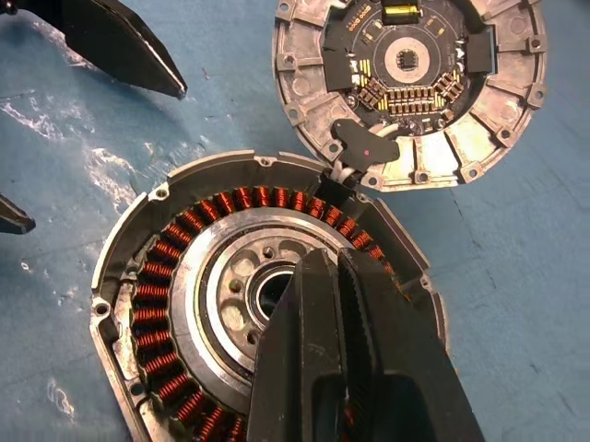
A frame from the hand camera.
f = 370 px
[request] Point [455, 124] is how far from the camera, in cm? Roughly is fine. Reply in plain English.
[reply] Seen from the camera, point [455, 124] lies at a depth of 12 centimetres.
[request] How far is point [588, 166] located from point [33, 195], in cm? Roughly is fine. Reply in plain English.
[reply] Measured in 3D, the distance from point [588, 166] to point [33, 195] is 31 centimetres.
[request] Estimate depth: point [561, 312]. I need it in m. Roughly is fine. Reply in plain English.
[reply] In this image, the depth of point [561, 312] is roughly 0.17 metres.
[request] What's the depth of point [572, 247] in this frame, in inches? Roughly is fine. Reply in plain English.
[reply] Relative to the camera, point [572, 247] sits at a depth of 8 inches.
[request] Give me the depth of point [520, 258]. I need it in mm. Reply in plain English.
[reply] The z-distance from the camera to point [520, 258] is 175 millimetres.
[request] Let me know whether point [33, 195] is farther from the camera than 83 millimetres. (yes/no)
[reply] Yes.
